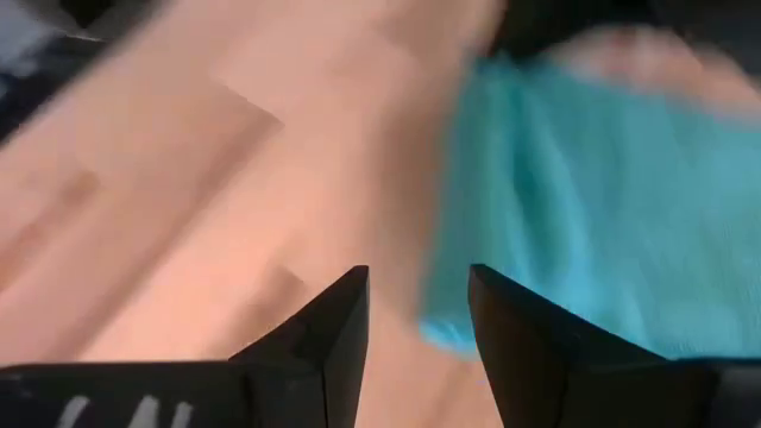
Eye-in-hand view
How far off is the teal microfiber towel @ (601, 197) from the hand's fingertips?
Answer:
118 mm
